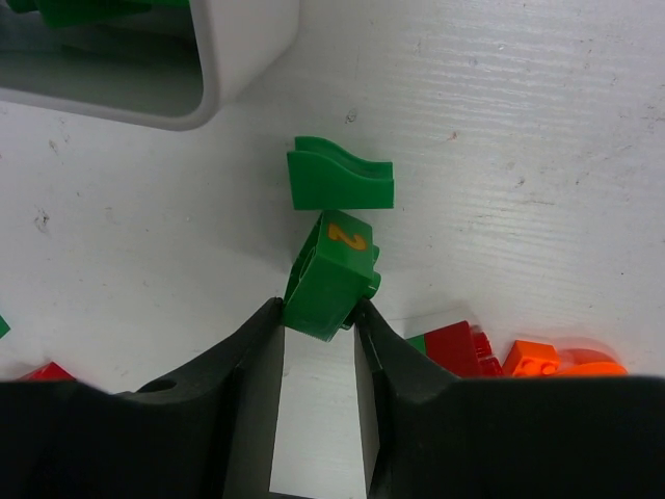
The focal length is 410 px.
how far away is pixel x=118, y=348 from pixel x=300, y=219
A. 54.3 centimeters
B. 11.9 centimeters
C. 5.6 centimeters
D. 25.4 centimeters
B.
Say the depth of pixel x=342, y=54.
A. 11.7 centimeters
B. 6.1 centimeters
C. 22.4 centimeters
A.
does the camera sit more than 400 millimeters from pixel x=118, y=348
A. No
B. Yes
A.
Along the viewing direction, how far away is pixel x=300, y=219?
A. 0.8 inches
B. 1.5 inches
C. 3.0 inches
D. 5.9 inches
D.
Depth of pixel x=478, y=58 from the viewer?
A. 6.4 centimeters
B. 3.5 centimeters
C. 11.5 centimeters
C.
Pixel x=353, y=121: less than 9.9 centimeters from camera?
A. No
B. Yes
A.
